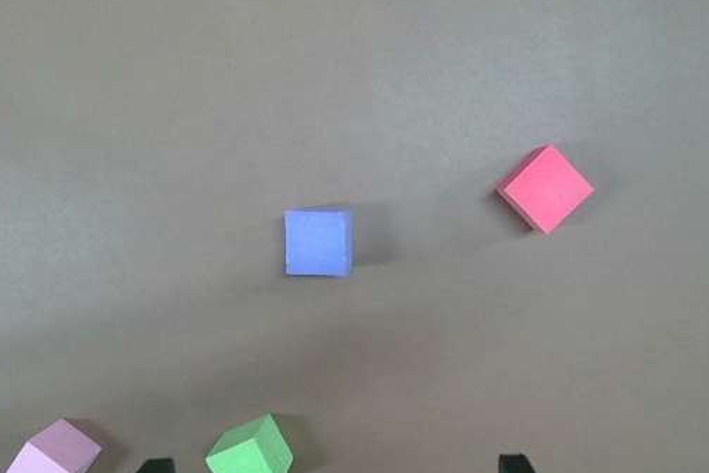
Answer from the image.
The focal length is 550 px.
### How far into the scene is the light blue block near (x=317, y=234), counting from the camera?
53.4 cm or so.

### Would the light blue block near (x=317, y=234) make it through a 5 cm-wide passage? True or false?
false

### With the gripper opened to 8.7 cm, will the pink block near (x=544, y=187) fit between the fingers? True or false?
true

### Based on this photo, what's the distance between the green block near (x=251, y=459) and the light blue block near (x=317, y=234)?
Looks like 23.6 cm.

